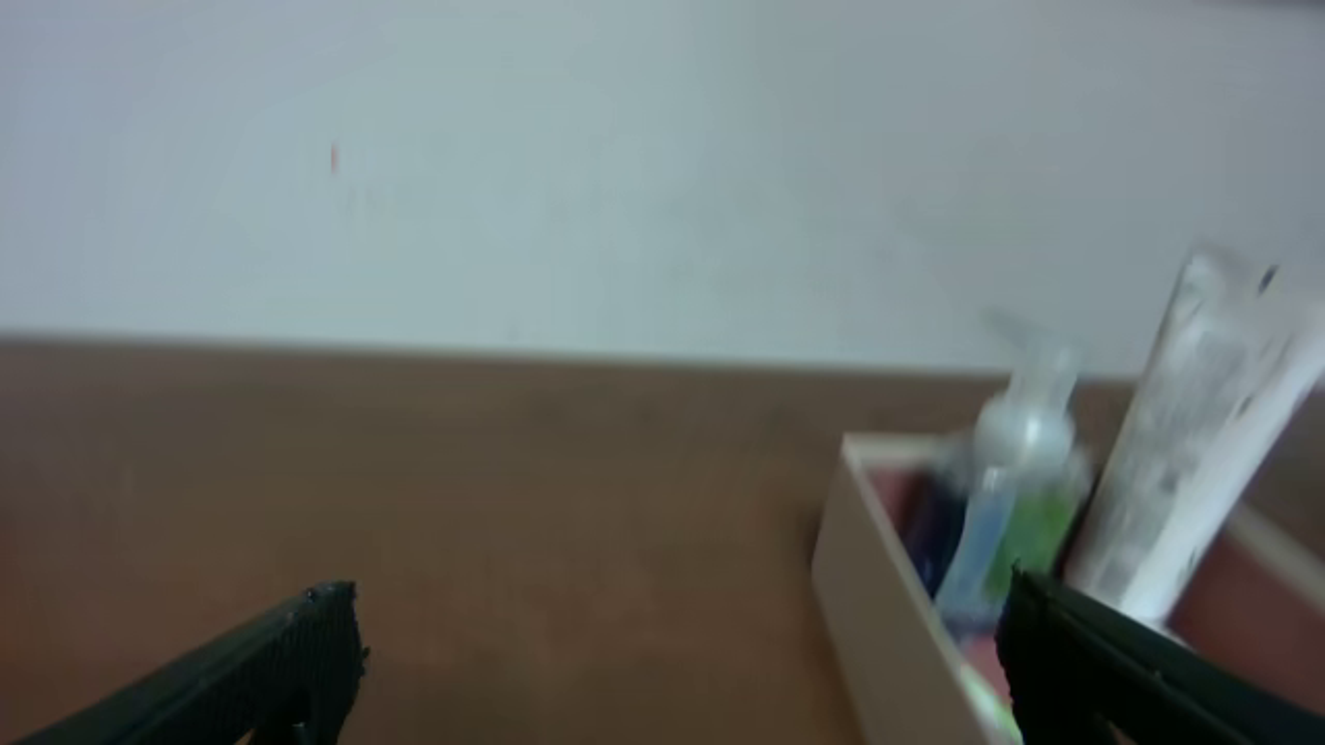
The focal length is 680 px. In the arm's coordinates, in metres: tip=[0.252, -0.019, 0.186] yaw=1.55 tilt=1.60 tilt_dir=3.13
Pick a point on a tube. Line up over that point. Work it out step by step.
Tube: at (1234, 365)
Going straight down, the gripper lands: below the picture
Error right in the picture ≈ 0.244 m
Error up in the picture ≈ 0.188 m
Picture right, in the arm's axes = (cos(yaw), sin(yaw)) = (cos(1.55), sin(1.55)) = (0.021, 1.000)
Picture up, in the arm's axes = (-sin(yaw), cos(yaw)) = (-1.000, 0.021)
Move = error right · picture right + error up · picture up = 0.244 · (0.021, 1.000) + 0.188 · (-1.000, 0.021) = (-0.183, 0.248) m
New position = tip + move = (0.252, -0.019) + (-0.183, 0.248) = (0.069, 0.229) m
Distance to move = √((-0.183)² + 0.248²) = 0.308 m
Lined up to begin with (within 0.02 m)? 0.308 ≥ 0.02, so no
